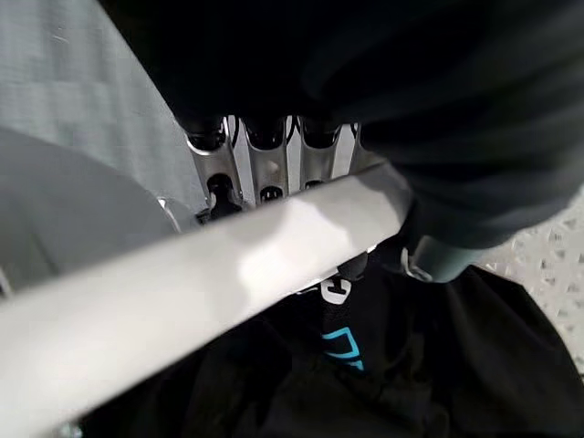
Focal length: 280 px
Input: Tell me the distance from the viewpoint to the spot at (x=90, y=130).
Output: 62.6 centimeters
Input: What distance is the spot at (x=79, y=113) from the camera at?
Output: 61.7 centimeters
Input: Tell me how much more distant the spot at (x=158, y=146) is than the spot at (x=121, y=312).
Output: 62.0 centimeters
Input: What is the depth value of the spot at (x=510, y=127)?
Output: 4.8 centimeters
Input: So how far away from us is the spot at (x=104, y=360) in this picture?
Output: 6.0 centimeters
Input: Is the spot at (x=237, y=228) less than 11 centimeters away from where the picture was taken?
Output: yes
Input: how far the spot at (x=510, y=127) from the spot at (x=121, y=312)
Output: 8.2 centimeters
